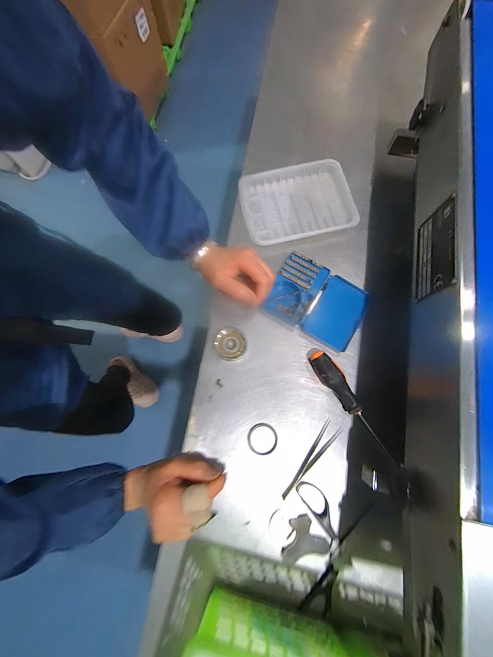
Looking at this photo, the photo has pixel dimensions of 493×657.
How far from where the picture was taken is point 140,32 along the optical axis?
1.147 metres

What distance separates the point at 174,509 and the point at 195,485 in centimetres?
3.2

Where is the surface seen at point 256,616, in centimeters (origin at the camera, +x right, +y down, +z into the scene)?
(1.1, 31.6, 28.2)

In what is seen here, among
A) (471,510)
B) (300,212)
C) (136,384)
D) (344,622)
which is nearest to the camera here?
(471,510)

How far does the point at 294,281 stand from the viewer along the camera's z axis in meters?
0.394

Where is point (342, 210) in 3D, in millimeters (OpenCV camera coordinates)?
(169, -208, 453)

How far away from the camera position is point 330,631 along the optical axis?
293mm

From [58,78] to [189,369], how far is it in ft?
3.064

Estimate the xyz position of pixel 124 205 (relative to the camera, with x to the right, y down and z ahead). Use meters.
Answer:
(-0.160, -0.161, 0.338)

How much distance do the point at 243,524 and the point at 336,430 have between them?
0.174 meters

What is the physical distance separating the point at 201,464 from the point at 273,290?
0.263m

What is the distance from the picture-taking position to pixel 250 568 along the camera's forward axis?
0.324 meters

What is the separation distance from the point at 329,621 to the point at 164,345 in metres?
0.941

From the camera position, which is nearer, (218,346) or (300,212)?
(218,346)

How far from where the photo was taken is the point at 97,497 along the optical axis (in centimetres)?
31.9

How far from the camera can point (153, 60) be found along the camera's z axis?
1.266 meters

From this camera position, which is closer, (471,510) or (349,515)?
(471,510)

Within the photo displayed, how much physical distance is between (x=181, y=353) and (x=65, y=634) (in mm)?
772

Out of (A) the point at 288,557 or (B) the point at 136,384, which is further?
(B) the point at 136,384

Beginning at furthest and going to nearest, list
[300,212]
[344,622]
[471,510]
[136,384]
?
[136,384] → [300,212] → [344,622] → [471,510]

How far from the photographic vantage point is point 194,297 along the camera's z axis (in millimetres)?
1034

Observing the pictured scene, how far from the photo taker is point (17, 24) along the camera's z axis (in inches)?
7.46

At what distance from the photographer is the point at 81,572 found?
511mm
